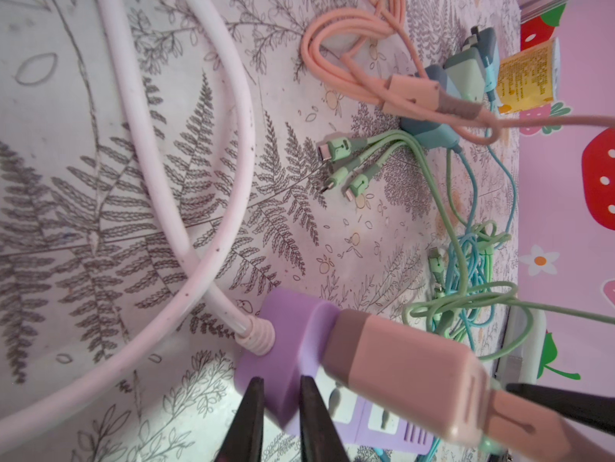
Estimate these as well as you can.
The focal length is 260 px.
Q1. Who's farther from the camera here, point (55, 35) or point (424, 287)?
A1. point (424, 287)

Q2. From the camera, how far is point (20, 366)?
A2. 0.062 meters or so.

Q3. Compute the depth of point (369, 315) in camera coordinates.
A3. Its depth is about 0.099 meters.

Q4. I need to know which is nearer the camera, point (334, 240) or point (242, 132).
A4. The closer one is point (242, 132).

